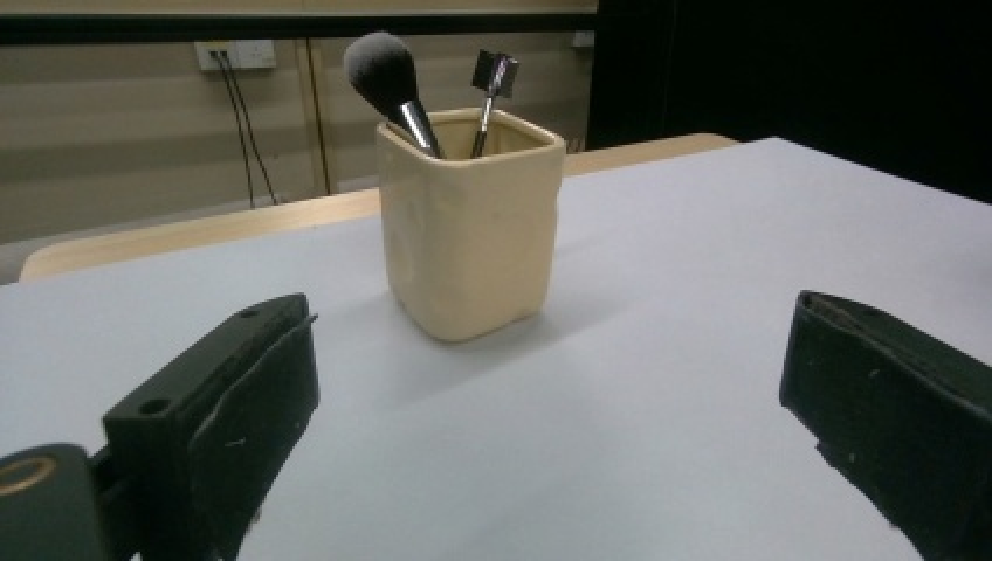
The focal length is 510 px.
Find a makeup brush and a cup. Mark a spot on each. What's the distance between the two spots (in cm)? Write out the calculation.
Makeup brush: at (380, 68), depth ≈ 24.9 cm
Cup: at (469, 209), depth ≈ 23.7 cm
Difference across the image ≈ 8.4 cm
Depth difference = 24.9 - 23.7 = 1.2 cm
Distance = √(difference across the image² + depth difference²) = √(8.4² + 1.2²) = 8.5 cm
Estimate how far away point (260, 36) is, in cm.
89.7
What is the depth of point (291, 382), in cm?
8.1
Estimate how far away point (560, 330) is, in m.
0.303
